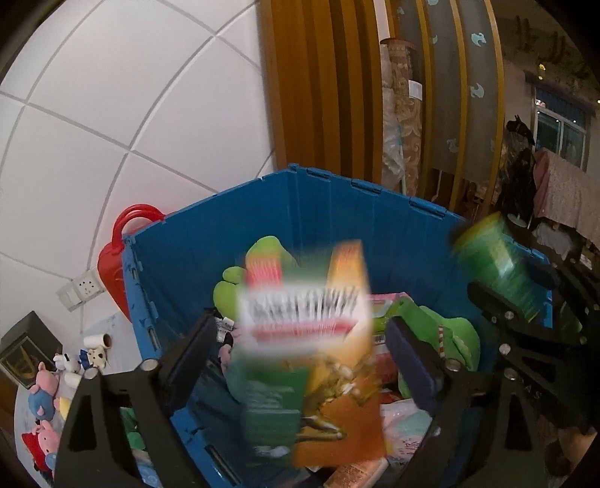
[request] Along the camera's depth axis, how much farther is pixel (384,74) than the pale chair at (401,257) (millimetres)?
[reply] This photo doesn't show any pale chair.
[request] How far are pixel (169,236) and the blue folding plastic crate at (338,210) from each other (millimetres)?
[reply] 334 mm
